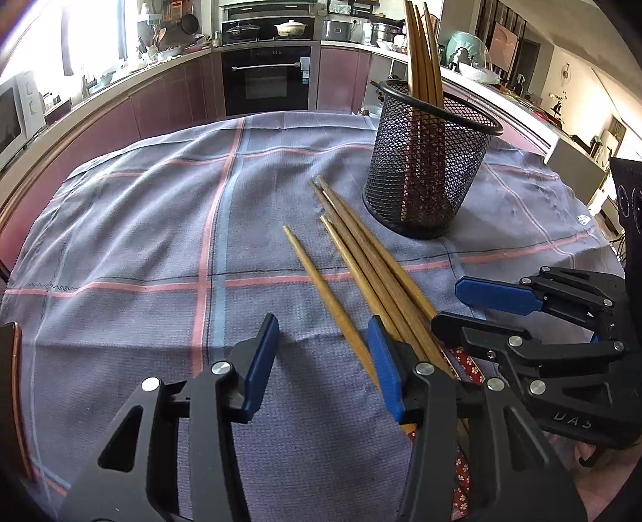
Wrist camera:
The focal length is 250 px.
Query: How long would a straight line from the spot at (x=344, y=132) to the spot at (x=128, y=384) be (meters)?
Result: 0.317 m.
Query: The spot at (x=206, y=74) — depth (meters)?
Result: 1.379 m.
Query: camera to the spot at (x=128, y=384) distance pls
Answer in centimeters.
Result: 8.9 cm.
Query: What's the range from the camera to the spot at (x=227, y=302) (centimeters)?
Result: 13.1 cm.
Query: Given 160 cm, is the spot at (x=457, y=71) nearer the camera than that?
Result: Yes.
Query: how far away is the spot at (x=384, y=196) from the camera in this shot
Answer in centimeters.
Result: 17.0 cm.
